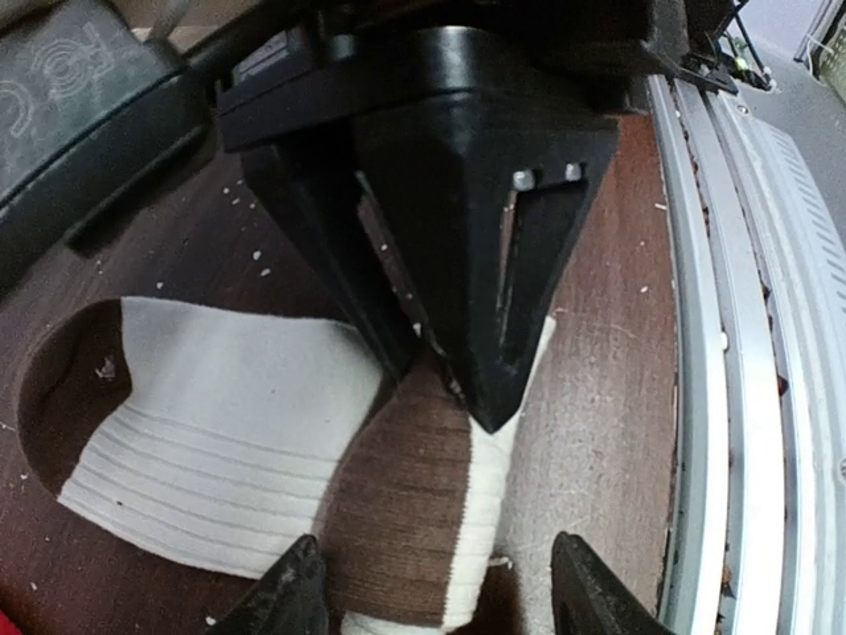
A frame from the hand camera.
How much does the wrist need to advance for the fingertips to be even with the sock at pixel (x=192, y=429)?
3 centimetres
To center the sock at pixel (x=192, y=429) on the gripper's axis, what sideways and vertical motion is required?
Left 8 centimetres, then up 1 centimetre
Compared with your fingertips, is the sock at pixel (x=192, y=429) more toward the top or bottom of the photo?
Top
